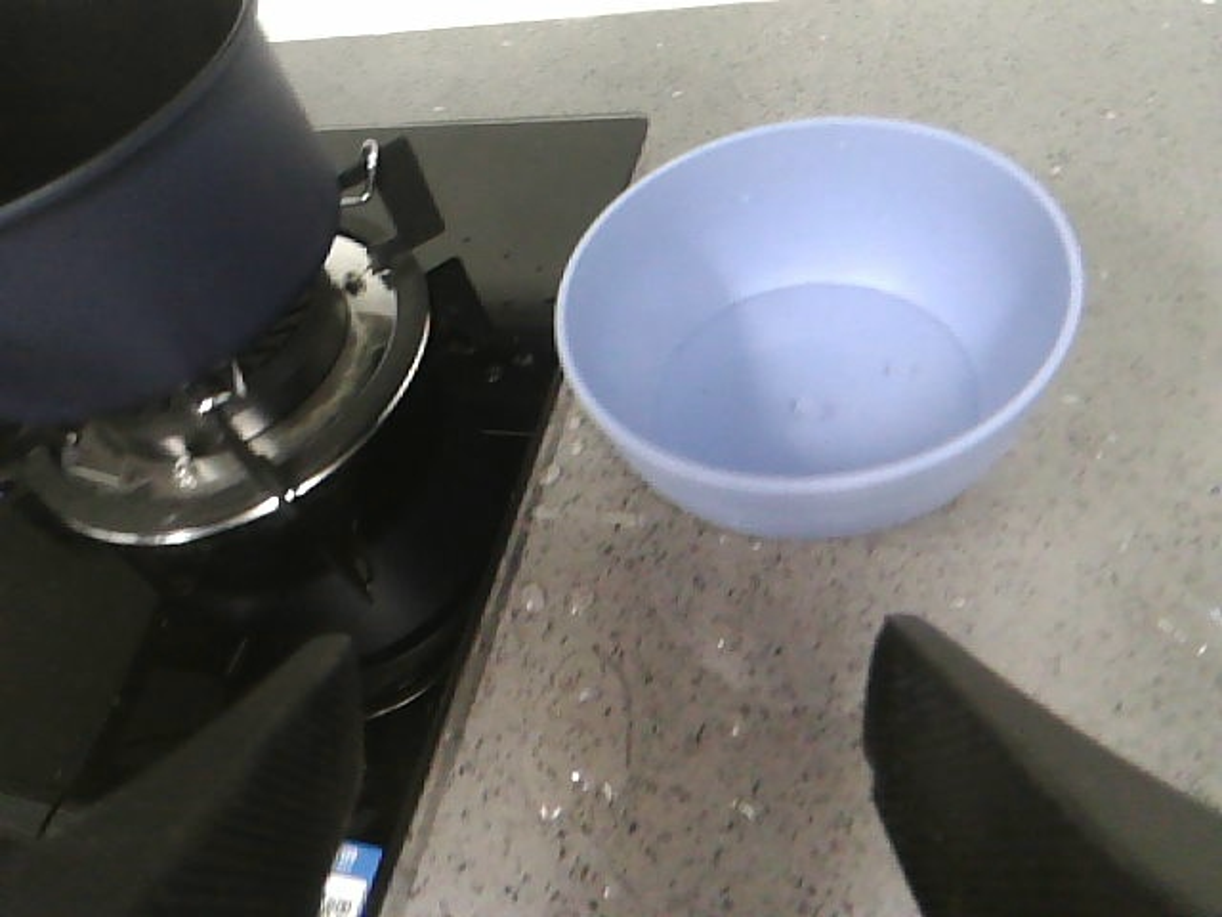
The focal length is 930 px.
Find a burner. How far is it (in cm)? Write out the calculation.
Position in the image: (193, 467)
Opposite edges: (85, 532), (426, 291)
Size in pixels = √((426 − 85)² + (532 − 291)²) = 418 px
Real size ≈ 15.8 cm
Depth = focal length × real size / size in pixels = 930 × 15.8 / 418 = 35.2 cm
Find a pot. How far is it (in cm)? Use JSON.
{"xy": [172, 195], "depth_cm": 26.9}
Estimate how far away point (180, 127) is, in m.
0.264
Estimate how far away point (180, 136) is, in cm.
26.5
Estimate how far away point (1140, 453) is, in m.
0.297
